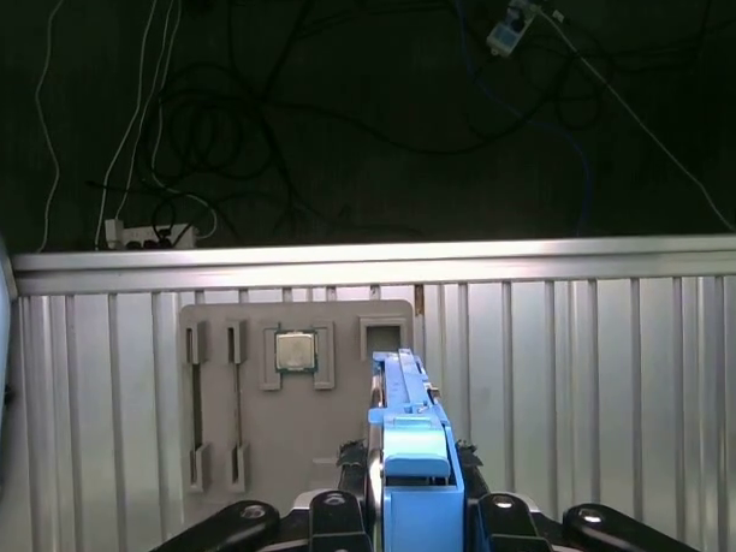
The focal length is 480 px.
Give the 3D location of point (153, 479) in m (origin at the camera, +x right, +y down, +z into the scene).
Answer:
(-0.197, 0.187, 0.431)

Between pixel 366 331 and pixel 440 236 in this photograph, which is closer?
pixel 366 331

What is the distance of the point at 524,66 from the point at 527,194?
1.125 ft

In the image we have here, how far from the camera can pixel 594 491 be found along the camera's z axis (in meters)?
0.434

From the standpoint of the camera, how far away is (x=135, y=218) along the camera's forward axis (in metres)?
1.269

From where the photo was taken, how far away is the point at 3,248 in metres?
0.408

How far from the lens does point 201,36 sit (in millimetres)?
1274

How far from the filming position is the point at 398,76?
1273 mm

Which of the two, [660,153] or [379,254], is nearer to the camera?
[379,254]

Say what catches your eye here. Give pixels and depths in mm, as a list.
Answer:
- small square processor chip (295, 350): 412 mm
- flat grey plastic fixture tray (225, 469): 418 mm
- ribbed silver metal bench (587, 385): 434 mm
- disk (399, 397): 169 mm

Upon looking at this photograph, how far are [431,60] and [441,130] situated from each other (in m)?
0.188

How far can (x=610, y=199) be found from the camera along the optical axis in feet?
4.240

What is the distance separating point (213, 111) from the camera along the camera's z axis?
1.274 metres

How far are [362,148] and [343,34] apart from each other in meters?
0.307

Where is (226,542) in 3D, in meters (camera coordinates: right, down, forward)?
(-0.029, 0.054, 0.095)

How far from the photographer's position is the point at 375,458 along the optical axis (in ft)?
0.448

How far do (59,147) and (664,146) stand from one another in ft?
5.397

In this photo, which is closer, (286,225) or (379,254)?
(379,254)
